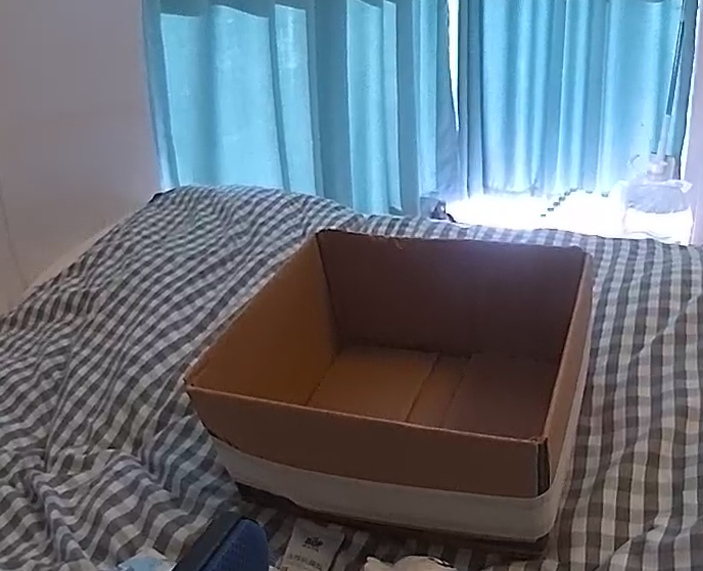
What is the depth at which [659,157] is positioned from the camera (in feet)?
7.025

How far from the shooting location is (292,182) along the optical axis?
5.145ft

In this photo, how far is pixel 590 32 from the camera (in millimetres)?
2143

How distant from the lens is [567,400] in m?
0.325

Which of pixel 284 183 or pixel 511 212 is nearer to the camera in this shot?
pixel 284 183

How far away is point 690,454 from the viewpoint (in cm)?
35.3

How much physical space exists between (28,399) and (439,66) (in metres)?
2.040

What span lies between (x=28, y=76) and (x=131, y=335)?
49.9cm

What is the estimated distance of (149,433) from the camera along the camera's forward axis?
48.7 cm

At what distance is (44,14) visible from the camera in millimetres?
802

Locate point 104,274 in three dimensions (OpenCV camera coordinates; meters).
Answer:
(-0.311, -0.019, 0.745)

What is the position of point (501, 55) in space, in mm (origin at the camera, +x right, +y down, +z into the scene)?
(546, -916, 2333)

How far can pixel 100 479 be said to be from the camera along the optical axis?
0.427m

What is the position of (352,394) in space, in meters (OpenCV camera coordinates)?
(-0.001, 0.085, 0.492)

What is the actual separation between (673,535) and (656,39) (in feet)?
7.382

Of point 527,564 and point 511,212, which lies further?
point 511,212

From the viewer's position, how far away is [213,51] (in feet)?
4.184

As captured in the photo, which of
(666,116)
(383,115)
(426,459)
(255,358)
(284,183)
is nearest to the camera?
(426,459)

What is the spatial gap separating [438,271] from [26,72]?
0.716 meters

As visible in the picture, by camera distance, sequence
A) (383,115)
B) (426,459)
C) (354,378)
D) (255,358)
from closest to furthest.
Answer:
(426,459) → (255,358) → (354,378) → (383,115)

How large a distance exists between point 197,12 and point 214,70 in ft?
0.462

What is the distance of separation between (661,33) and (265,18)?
1.534m

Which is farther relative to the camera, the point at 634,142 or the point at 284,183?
the point at 634,142
